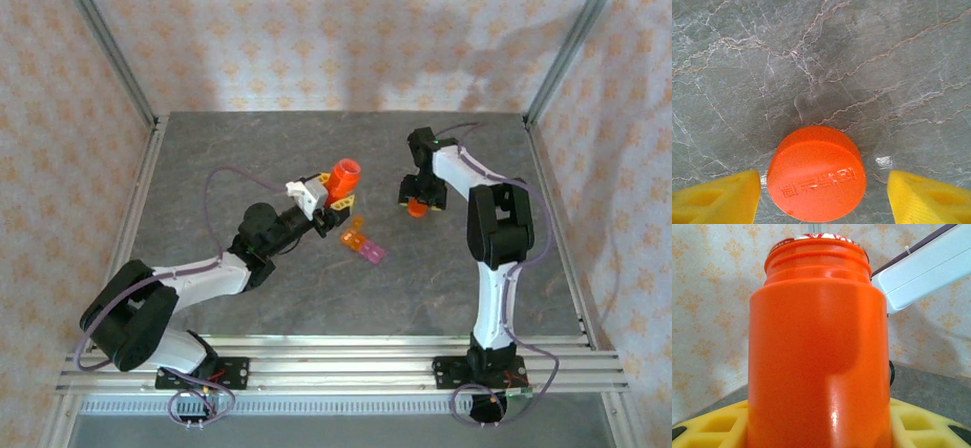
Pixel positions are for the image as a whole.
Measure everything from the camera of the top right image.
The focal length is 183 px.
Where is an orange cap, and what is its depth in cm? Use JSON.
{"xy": [817, 174], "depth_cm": 8.7}
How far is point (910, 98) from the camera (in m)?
0.096
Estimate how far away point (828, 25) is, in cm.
8.6
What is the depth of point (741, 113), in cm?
10.0
